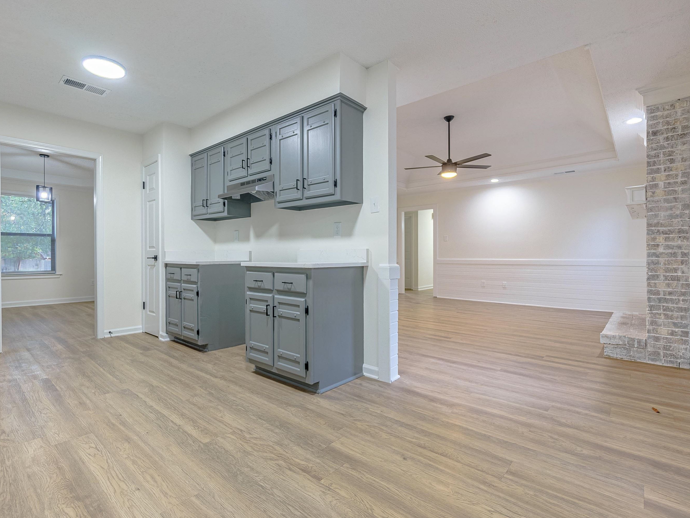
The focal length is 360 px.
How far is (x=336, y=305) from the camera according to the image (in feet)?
8.63

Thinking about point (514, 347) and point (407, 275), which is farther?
point (407, 275)

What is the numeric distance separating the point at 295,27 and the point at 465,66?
1397mm

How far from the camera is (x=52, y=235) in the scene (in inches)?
272

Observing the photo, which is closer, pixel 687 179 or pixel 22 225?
pixel 687 179

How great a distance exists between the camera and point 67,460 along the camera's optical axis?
5.19ft

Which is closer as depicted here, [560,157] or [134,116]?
[134,116]

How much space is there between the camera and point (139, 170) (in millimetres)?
4390

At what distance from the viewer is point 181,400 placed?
2294mm

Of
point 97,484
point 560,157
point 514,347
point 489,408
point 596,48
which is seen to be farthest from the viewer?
point 560,157

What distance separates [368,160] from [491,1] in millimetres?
1216

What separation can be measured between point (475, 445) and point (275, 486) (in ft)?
3.24

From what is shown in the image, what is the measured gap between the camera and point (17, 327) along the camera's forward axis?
4.50 m

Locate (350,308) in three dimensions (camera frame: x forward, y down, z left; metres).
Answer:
(2.75, 0.38, -0.03)

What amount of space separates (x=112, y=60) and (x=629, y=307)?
293 inches

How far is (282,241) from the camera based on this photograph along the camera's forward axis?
142 inches

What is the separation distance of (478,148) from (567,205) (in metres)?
1.81

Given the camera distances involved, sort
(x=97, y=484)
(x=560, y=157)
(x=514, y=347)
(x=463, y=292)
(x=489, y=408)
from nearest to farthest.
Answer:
1. (x=97, y=484)
2. (x=489, y=408)
3. (x=514, y=347)
4. (x=560, y=157)
5. (x=463, y=292)

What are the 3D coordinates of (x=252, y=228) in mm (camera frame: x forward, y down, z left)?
(3966, -342, 1052)

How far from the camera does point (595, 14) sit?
234 centimetres

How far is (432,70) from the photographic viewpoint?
9.78 feet

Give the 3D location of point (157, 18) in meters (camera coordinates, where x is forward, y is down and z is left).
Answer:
(2.28, -1.58, 1.24)

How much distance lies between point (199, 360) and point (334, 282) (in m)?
1.57
